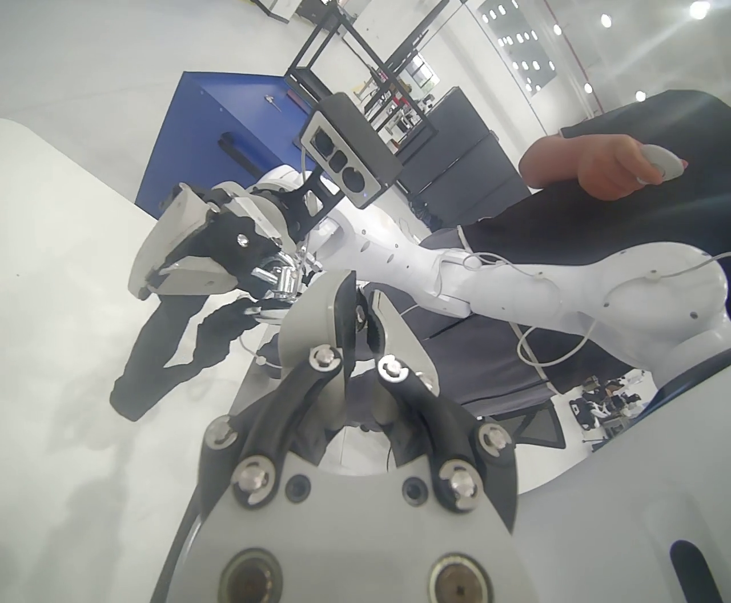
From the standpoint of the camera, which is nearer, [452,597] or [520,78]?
[452,597]

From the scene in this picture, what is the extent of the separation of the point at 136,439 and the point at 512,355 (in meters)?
0.618

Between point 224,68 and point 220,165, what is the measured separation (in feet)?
9.324

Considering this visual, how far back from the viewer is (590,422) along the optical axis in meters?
4.090

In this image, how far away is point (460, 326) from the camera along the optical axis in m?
0.588

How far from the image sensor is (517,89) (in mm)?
5025

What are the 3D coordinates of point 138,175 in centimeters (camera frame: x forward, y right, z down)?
(128.2, -106.3, -62.2)

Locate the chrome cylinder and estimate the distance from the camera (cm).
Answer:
[274,279], 17.9 cm

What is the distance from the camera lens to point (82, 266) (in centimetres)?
38.5

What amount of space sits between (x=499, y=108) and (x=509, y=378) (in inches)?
264.19

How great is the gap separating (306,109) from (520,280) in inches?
39.77

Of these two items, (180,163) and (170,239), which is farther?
(180,163)

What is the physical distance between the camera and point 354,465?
128.1 cm

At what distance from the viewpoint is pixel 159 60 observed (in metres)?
1.869

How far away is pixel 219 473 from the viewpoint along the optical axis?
0.207 ft

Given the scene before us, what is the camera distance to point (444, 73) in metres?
4.981

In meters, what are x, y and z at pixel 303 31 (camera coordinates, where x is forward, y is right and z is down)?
(5.247, -1.049, -5.511)

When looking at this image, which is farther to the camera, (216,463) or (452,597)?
(216,463)
